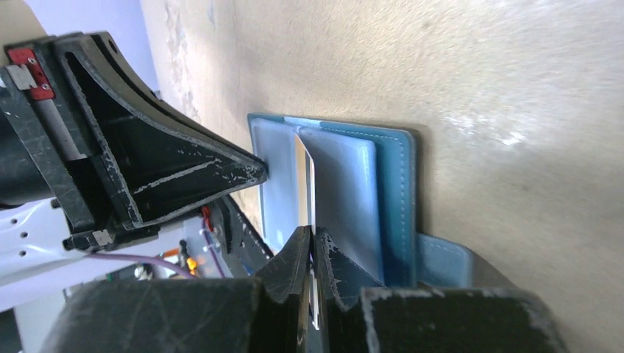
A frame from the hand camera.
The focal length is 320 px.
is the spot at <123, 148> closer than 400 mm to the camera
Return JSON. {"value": true}
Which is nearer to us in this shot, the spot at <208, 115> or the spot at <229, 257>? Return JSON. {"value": "spot at <208, 115>"}
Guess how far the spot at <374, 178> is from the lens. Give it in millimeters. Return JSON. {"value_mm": 129}
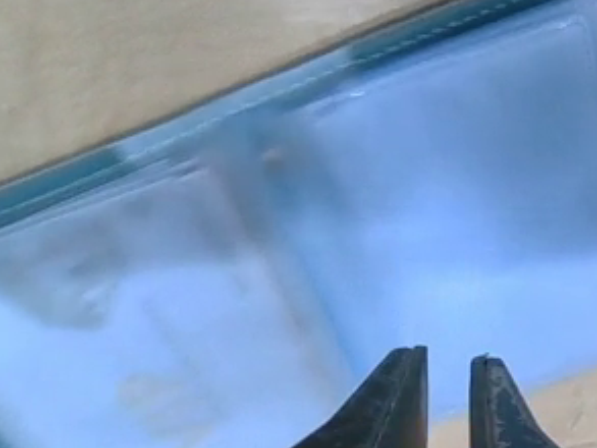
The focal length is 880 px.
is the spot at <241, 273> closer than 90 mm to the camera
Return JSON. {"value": false}
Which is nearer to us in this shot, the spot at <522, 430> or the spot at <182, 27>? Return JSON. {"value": "spot at <522, 430>"}
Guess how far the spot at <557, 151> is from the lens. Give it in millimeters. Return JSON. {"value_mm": 173}
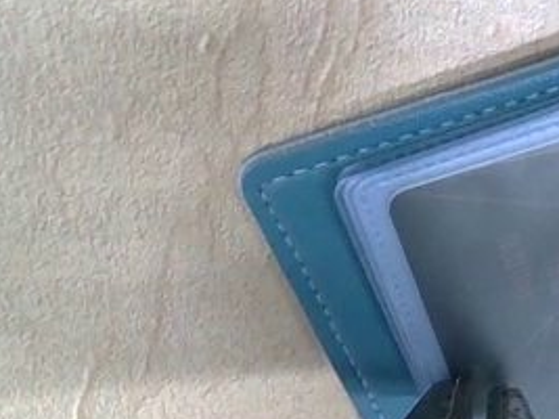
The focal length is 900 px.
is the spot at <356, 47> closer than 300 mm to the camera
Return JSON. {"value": true}
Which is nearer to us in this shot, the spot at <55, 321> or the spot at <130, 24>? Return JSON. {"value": "spot at <130, 24>"}
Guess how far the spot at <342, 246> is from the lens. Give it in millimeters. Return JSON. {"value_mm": 135}
